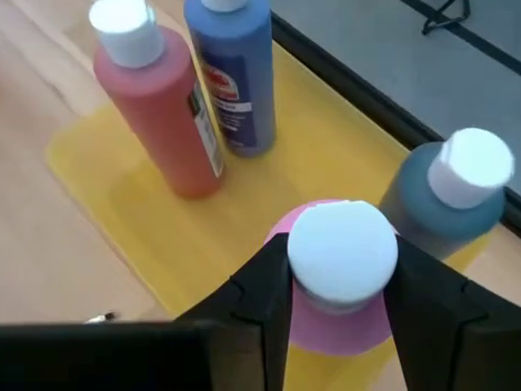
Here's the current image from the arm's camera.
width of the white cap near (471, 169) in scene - 3.3 centimeters.
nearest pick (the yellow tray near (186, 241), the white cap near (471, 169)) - The white cap.
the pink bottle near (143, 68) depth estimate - 17.6 centimeters.
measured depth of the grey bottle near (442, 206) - 15.4 centimeters.
